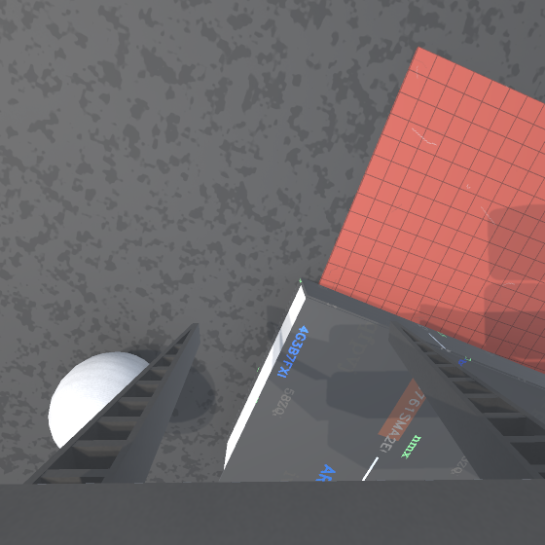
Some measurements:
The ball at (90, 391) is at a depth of 15.6 centimeters.
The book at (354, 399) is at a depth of 17.9 centimeters.
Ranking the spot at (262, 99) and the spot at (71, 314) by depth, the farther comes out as the spot at (71, 314).
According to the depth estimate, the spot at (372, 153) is 17.2 centimeters from the camera.
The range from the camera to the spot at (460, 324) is 20.2 centimeters.
